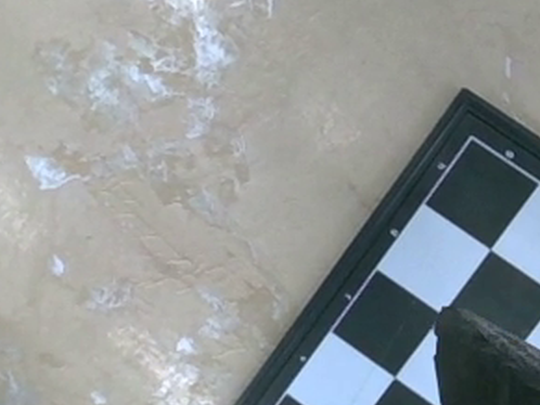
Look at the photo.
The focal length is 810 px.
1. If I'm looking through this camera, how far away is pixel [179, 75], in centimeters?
39.4 centimeters.
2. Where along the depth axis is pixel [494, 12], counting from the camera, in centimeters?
37.9 centimeters.
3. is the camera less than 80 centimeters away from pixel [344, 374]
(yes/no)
Yes.
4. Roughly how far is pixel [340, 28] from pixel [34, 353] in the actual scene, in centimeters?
22.3 centimeters.
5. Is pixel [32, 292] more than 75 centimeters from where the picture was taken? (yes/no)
No.
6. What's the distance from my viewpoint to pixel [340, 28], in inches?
15.2 inches.
